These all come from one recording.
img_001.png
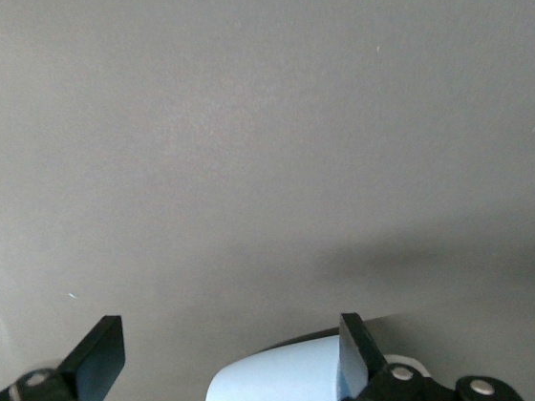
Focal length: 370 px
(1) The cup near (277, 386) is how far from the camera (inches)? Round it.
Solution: 8 inches
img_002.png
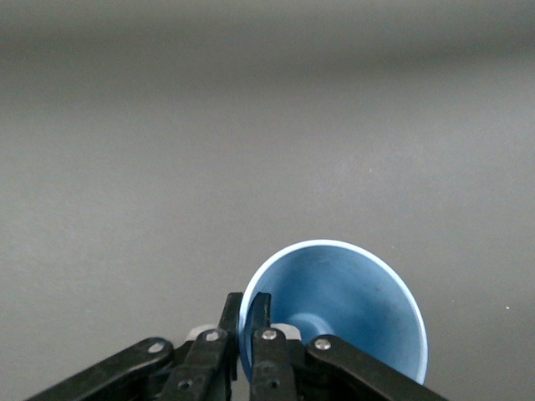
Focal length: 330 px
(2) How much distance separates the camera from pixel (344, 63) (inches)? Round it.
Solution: 16 inches
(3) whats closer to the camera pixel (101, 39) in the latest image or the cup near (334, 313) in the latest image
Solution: the cup near (334, 313) in the latest image
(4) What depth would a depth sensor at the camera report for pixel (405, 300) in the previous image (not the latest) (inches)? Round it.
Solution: 9 inches
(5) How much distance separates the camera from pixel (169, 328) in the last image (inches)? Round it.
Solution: 11 inches
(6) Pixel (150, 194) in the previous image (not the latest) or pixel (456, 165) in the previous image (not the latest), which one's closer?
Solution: pixel (456, 165) in the previous image (not the latest)
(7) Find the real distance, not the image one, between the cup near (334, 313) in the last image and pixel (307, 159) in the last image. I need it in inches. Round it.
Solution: 8 inches
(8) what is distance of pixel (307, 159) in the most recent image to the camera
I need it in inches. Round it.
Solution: 14 inches
